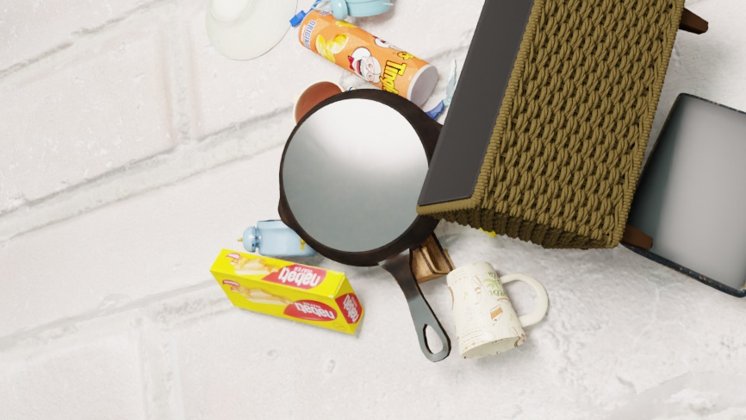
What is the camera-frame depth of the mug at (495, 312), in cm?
95.8
